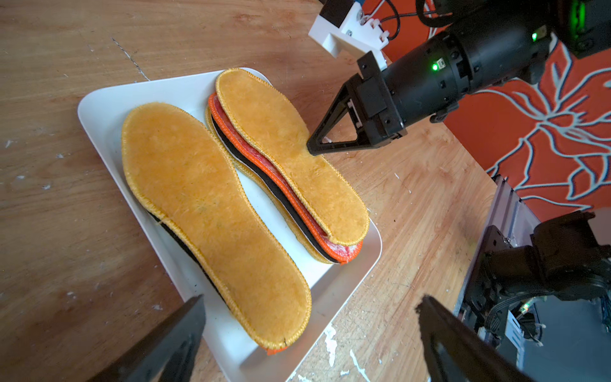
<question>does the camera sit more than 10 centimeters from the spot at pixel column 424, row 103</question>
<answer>yes</answer>
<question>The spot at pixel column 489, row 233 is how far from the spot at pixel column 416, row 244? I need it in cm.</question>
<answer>20.1</answer>
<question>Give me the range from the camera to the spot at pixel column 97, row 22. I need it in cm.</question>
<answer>25.2</answer>
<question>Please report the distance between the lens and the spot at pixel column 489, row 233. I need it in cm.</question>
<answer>40.8</answer>
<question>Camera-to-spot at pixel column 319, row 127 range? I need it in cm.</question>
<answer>23.3</answer>
